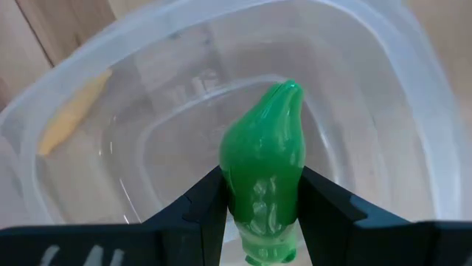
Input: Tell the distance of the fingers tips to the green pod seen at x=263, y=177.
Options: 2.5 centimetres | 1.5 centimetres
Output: 2.5 centimetres
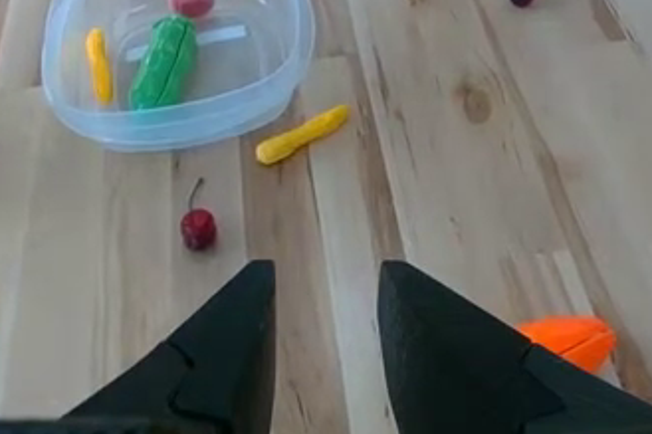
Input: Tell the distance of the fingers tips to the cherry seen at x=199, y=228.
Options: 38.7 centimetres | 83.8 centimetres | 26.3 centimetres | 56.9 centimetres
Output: 26.3 centimetres
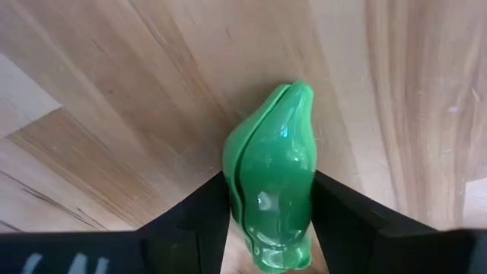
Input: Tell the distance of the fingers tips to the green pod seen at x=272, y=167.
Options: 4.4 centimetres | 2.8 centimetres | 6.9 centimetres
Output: 2.8 centimetres
